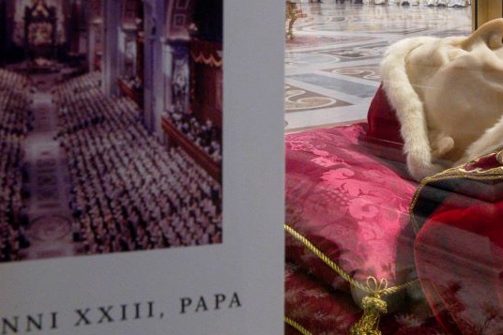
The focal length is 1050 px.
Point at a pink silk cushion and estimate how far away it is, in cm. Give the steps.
Position in the image: (345, 206)
Opposite edges: (308, 131), (390, 281)
Span in the image = √((390 - 308)² + (281 - 131)²) = 171 px
Physical span ≈ 20.0 cm
Depth = focal length · physical span / span in the image = 1050 · 20.0 / 171 = 122.8 cm
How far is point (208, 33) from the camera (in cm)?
51.7
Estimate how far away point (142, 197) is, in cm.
51.5
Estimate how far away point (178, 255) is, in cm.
51.0
